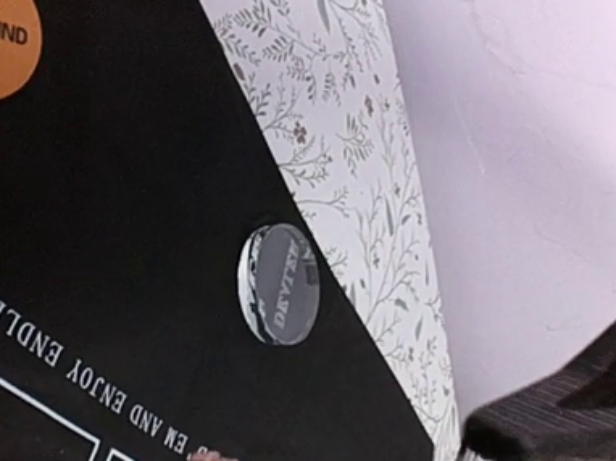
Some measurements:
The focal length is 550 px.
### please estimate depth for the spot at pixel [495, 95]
52.7 cm

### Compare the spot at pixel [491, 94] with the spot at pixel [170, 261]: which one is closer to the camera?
The spot at pixel [170, 261]

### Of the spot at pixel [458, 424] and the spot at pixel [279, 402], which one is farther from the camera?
The spot at pixel [458, 424]

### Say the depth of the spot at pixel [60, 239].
16.3 cm

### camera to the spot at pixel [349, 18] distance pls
41.2 cm

